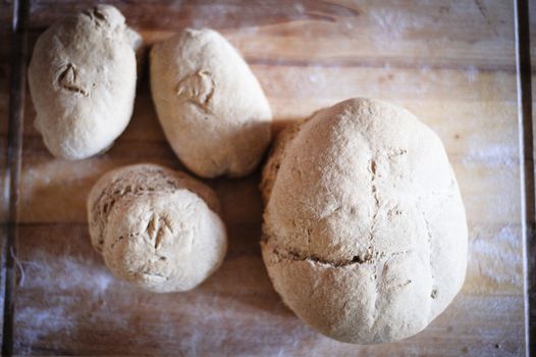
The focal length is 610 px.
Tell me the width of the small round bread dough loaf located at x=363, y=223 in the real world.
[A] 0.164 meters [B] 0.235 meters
[A] 0.164 meters
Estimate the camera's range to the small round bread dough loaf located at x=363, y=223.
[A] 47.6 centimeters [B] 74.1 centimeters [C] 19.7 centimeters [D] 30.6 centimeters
[A] 47.6 centimeters
